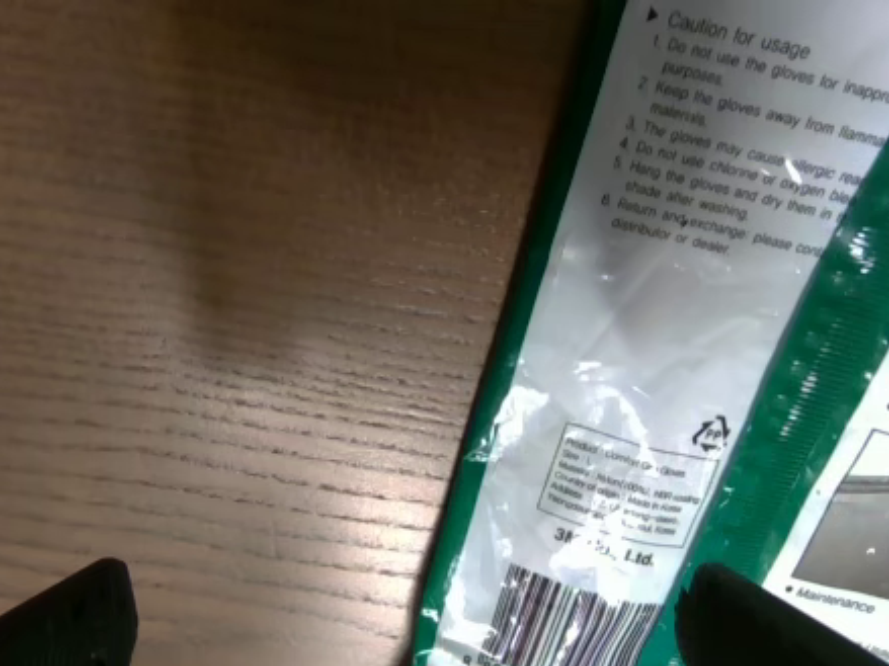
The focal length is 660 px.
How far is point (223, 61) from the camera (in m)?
0.123
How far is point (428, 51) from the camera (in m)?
0.123
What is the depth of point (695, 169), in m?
0.120
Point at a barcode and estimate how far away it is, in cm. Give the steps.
Pixel: (568, 638)
Opposite edges: (495, 614), (635, 654)
Size in pixels = sqrt((635 - 495)^2 + (654 - 614)^2) = 146 px
Physical size: about 3.5 cm
Distance from the camera = focal length * physical size / size in pixels = 660 * 3.5 / 146 = 15.8 cm
